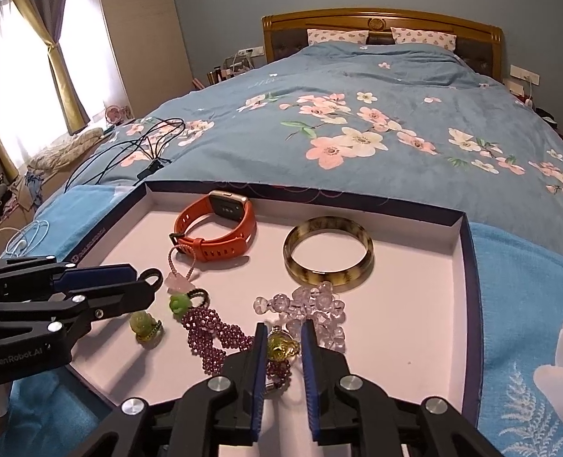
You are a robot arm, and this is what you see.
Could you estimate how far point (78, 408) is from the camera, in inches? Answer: Estimated at 4.6 inches.
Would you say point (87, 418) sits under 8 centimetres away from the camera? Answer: no
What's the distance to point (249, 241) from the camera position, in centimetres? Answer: Approximately 21.5 centimetres.
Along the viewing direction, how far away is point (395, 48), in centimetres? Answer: 137.6 centimetres or so.
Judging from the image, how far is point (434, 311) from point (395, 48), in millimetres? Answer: Around 1818 millimetres.
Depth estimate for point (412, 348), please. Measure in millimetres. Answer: Maybe 130 millimetres.
